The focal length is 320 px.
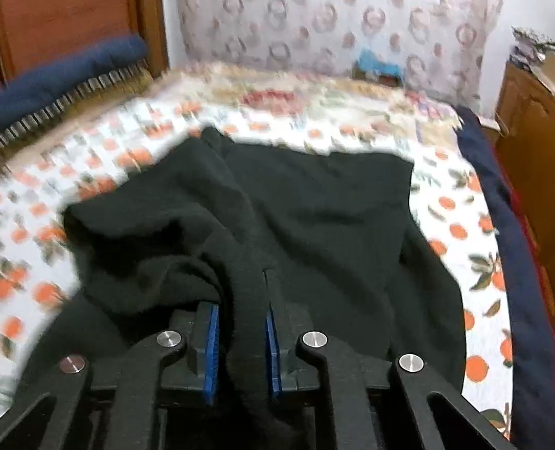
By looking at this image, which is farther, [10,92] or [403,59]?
[403,59]

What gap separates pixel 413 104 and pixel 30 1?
1432 mm

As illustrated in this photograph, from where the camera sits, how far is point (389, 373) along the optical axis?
0.075 metres

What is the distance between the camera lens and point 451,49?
5.005 ft

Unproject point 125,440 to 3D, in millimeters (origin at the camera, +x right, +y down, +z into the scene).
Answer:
(-26, 40, 45)

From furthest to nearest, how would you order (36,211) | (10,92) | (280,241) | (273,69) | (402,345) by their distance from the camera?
(273,69)
(10,92)
(36,211)
(280,241)
(402,345)

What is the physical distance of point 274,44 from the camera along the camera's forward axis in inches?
73.52

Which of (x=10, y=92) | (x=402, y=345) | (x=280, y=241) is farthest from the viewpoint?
(x=10, y=92)

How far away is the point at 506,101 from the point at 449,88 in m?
0.395

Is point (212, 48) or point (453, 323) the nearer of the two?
point (453, 323)

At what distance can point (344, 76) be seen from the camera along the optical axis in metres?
1.879

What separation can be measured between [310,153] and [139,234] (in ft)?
0.641

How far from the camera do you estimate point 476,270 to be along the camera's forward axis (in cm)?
23.1

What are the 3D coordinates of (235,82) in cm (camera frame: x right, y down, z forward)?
(-16.2, -58.2, 122.9)

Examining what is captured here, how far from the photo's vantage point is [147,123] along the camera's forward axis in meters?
0.407

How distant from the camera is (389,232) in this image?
22.9 cm

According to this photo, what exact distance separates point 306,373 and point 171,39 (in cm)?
246.1

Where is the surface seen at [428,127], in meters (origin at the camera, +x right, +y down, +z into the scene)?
(0.546, -0.334, 1.028)

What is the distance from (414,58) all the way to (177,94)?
1436 mm

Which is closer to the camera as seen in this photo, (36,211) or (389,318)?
(389,318)

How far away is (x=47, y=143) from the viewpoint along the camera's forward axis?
0.346 m

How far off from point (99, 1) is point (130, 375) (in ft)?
4.371

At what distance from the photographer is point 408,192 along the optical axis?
10.42 inches
